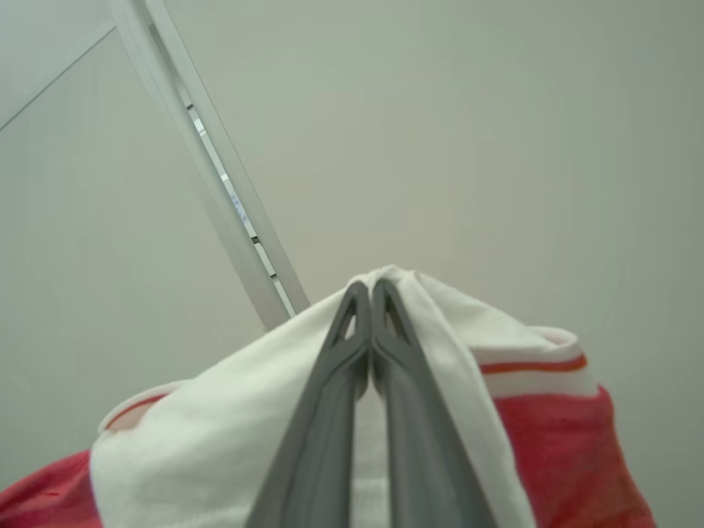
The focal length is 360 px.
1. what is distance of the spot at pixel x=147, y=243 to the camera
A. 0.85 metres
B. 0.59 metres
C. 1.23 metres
B
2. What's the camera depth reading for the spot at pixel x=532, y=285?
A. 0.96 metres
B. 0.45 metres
B
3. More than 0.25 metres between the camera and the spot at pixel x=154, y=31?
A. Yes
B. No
A
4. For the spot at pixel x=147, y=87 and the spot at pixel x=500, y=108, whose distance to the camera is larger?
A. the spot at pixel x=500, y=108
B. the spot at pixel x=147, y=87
B
